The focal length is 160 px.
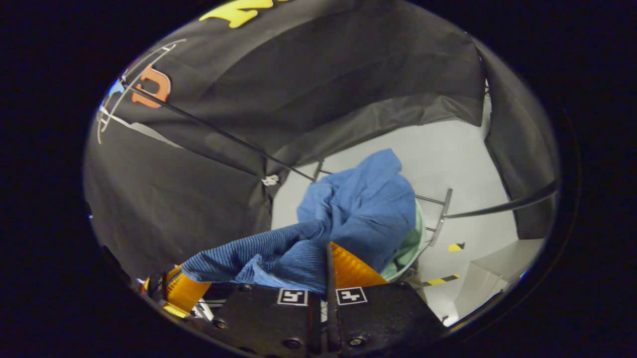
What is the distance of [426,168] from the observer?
742mm

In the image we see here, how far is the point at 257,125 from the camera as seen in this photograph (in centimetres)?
76.2

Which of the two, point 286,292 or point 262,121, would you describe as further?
point 262,121

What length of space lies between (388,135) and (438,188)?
47.3cm

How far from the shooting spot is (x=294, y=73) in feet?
1.62

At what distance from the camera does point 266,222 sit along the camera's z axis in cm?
118.1

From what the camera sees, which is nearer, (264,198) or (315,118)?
(315,118)

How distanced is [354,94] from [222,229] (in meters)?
1.24

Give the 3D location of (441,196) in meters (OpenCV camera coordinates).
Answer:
(0.653, 0.083, 0.664)

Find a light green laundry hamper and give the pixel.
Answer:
(421, 233)

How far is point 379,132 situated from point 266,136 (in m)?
0.68

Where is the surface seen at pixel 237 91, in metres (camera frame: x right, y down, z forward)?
(-0.353, -0.444, 0.505)

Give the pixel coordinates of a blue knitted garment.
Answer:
[361, 209]

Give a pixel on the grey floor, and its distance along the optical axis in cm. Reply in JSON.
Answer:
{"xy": [448, 149], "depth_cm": 67.1}

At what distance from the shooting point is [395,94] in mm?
681

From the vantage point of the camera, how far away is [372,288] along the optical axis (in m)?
0.06

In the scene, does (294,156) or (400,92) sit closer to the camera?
(400,92)

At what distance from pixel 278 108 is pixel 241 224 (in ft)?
3.02

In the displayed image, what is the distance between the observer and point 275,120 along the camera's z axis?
764mm

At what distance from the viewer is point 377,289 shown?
6.2 centimetres
